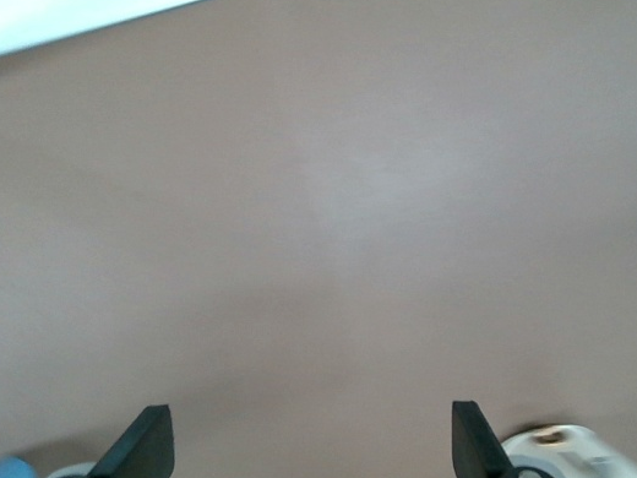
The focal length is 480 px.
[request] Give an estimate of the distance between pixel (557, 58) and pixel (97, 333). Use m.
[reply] 0.645 m.
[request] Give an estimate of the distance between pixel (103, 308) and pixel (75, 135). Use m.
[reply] 0.203 m.
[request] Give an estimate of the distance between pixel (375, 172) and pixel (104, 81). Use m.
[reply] 0.331 m.
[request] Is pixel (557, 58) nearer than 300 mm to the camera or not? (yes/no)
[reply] No.
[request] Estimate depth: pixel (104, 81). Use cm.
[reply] 55.8 cm.
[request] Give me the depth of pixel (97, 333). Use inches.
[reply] 22.4 in.
